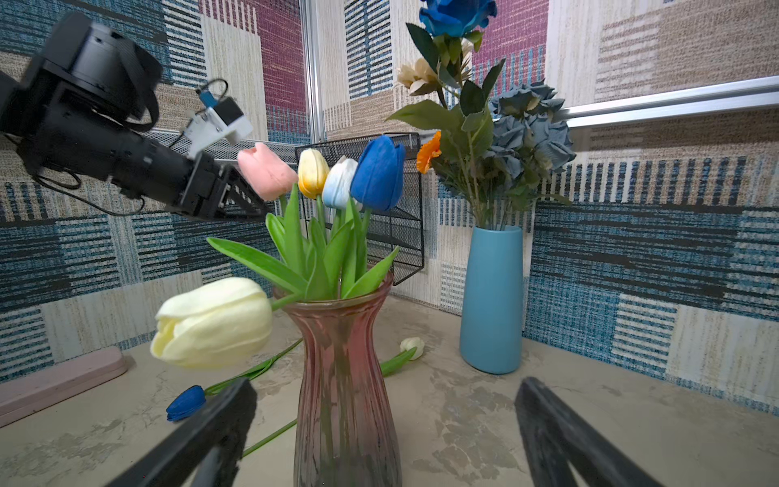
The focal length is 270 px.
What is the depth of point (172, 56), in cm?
60.1
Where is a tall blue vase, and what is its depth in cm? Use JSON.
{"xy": [493, 300], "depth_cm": 41.6}
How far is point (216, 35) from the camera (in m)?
0.661
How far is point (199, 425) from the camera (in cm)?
7.1
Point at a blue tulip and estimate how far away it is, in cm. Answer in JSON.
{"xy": [377, 183], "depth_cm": 18.0}
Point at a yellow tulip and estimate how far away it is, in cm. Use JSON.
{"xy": [312, 168], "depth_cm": 26.1}
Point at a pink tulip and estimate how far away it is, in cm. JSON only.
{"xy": [272, 178], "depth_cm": 22.1}
